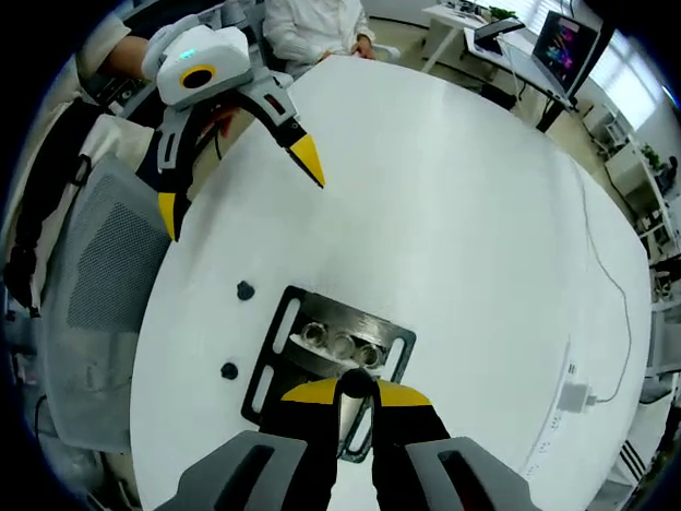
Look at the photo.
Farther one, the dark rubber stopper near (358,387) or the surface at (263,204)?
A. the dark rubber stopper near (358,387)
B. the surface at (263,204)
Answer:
B
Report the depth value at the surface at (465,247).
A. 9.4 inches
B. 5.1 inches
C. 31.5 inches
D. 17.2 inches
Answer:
A
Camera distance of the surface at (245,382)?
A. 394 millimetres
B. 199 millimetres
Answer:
B
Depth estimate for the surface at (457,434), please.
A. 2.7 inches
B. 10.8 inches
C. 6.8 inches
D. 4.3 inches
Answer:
C
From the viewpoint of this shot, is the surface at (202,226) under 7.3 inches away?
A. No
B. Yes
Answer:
A
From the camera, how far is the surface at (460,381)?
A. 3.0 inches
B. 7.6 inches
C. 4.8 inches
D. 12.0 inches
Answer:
B
